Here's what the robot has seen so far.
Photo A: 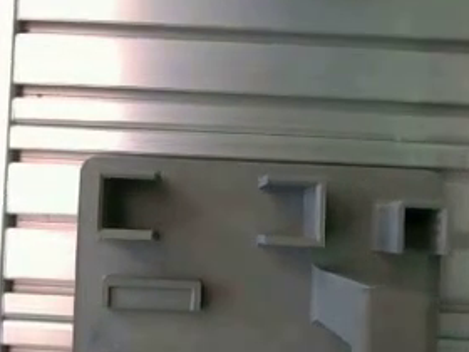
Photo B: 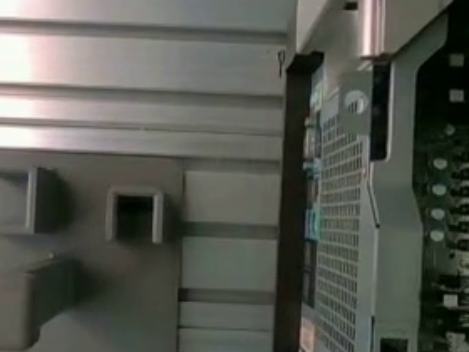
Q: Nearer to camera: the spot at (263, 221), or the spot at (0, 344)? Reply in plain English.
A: Between the spot at (263, 221) and the spot at (0, 344), the one more in the foreground is the spot at (0, 344).
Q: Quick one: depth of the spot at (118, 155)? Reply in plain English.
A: From the look of it, the spot at (118, 155) is 15.9 inches from the camera.
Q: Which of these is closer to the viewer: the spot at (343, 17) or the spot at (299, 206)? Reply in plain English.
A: Of the spot at (343, 17) and the spot at (299, 206), the camera is closer to the spot at (343, 17).
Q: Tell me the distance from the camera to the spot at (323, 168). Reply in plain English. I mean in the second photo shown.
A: The distance from the camera to the spot at (323, 168) is 13.7 inches.
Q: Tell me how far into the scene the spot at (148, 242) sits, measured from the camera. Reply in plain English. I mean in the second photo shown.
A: The distance between the lens and the spot at (148, 242) is 15.6 inches.
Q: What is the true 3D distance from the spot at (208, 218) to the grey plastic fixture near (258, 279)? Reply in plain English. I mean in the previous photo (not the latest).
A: A string stretched from the spot at (208, 218) to the grey plastic fixture near (258, 279) would measure 1.8 inches.
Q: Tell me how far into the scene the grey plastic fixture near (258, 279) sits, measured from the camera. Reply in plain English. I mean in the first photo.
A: Seen from the camera, the grey plastic fixture near (258, 279) lies at a depth of 15.7 inches.
